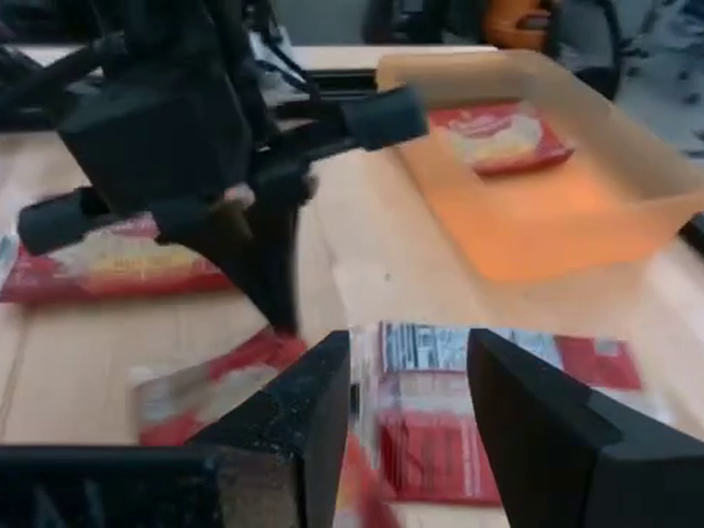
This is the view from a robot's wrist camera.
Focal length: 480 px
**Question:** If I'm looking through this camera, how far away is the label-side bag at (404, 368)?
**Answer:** Its depth is about 0.272 meters.

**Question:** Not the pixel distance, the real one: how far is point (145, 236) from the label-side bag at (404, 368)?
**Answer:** The distance is about 0.194 meters.

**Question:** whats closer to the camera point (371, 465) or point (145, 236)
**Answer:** point (371, 465)

